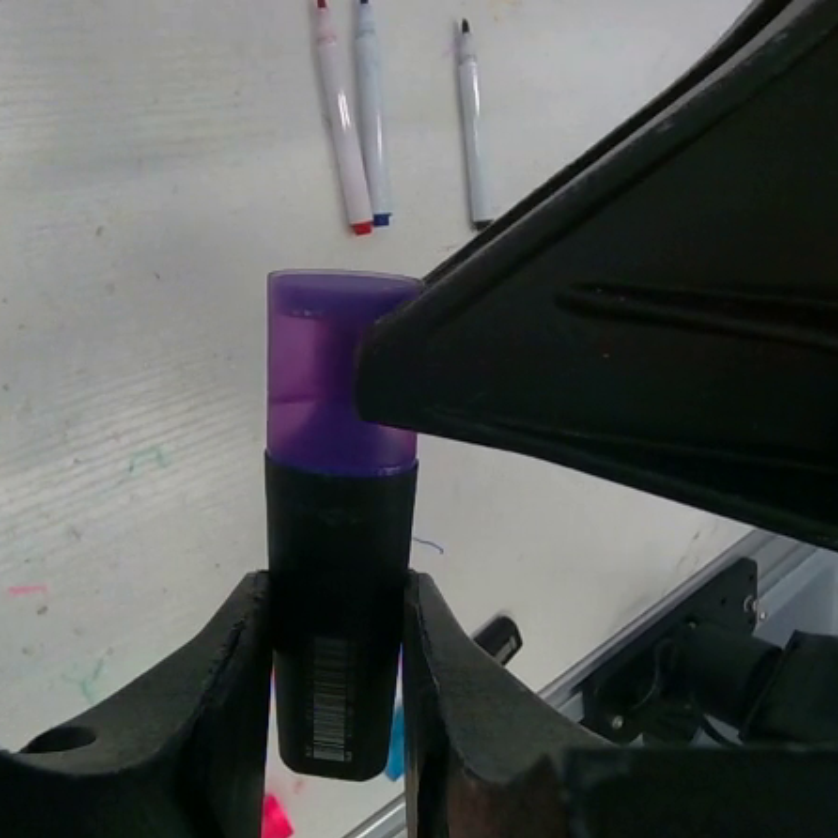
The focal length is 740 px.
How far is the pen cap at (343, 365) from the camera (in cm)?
12.1
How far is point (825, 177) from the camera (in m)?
0.091
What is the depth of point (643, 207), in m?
0.098
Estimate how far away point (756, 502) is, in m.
0.109
